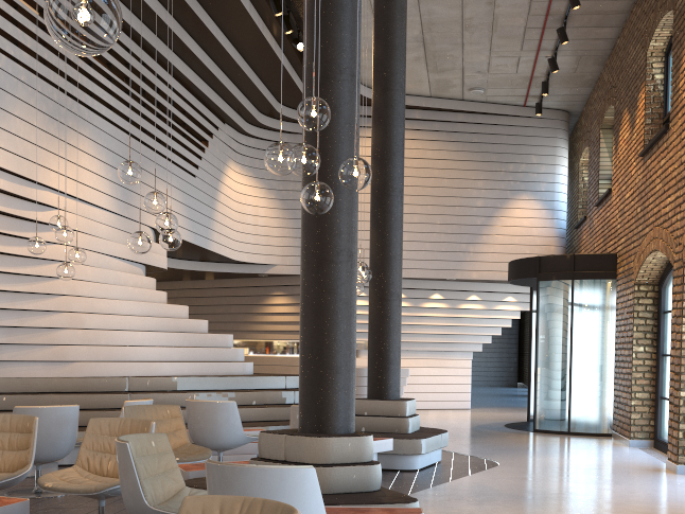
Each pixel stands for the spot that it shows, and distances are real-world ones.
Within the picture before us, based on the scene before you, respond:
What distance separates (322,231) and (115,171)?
6306 mm

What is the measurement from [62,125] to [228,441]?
154 inches

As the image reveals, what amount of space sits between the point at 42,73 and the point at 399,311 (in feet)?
14.5

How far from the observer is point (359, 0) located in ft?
20.8

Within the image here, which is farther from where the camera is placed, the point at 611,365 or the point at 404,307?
the point at 404,307

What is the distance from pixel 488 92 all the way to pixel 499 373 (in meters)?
18.7

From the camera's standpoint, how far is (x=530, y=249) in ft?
61.8

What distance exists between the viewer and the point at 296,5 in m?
13.4

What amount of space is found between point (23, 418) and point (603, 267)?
386 inches

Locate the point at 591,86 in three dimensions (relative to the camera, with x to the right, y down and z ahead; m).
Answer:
(4.55, -3.09, 17.53)

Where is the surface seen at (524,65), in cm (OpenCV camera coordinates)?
(310, -322, 1640)

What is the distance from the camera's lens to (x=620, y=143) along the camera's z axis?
46.6 ft

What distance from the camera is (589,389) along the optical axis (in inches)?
551

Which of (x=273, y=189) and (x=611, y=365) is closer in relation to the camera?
(x=611, y=365)

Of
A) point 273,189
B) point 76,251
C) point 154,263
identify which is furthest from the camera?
point 273,189

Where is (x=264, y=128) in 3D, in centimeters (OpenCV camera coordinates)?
(-146, -238, 1826)

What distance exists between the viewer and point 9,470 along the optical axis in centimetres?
643

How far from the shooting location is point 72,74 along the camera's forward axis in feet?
34.8

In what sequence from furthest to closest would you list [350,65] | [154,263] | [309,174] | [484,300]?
[484,300] → [154,263] → [350,65] → [309,174]

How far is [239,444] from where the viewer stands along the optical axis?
8898 mm

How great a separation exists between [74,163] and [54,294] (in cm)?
146

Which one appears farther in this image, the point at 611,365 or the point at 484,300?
the point at 484,300

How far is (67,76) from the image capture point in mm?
10571
